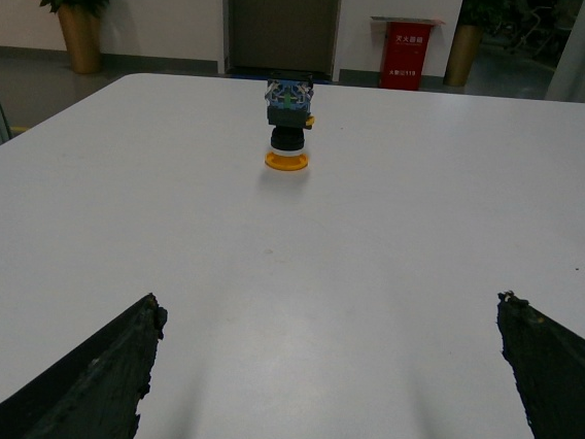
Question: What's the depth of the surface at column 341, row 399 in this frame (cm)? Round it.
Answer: Maybe 17 centimeters.

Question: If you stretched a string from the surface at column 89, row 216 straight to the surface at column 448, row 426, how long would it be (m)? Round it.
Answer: Somewhere around 0.26 meters.

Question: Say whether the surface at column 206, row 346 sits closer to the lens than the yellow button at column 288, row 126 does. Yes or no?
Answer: yes

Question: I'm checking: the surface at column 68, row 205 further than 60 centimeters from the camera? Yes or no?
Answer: no

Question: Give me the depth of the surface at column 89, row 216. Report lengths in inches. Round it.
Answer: Roughly 12 inches from the viewpoint.

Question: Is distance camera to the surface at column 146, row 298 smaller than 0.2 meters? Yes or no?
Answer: yes

